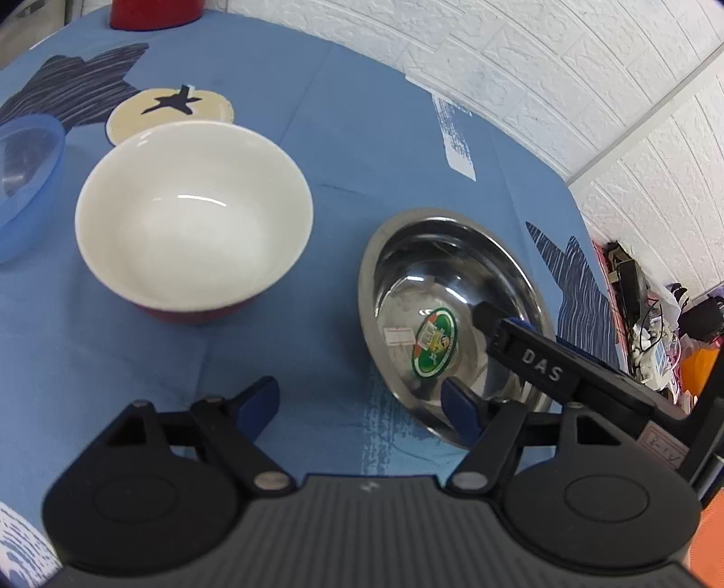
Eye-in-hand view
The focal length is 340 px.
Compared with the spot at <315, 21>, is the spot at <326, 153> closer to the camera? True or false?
True
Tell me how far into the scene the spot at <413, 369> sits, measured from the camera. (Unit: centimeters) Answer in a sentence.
From where the picture was taken, the spot at <413, 369> is about 20 cm away.
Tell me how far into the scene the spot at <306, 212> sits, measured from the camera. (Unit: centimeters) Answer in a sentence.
The distance from the camera to the spot at <306, 212> is 15 cm.
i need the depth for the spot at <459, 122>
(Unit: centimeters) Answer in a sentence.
From the lens, the spot at <459, 122> is about 41 cm away.
